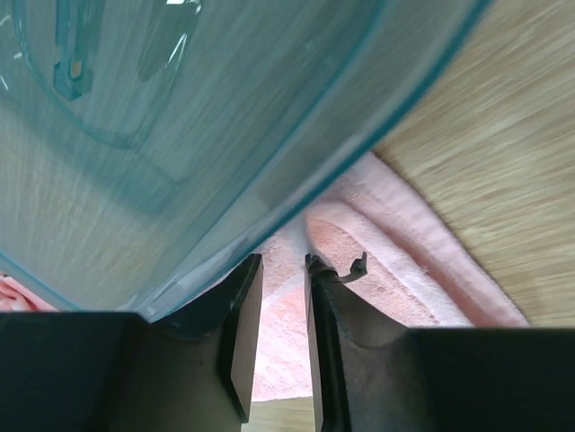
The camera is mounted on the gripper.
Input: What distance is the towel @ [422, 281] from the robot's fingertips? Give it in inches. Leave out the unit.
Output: 3.3
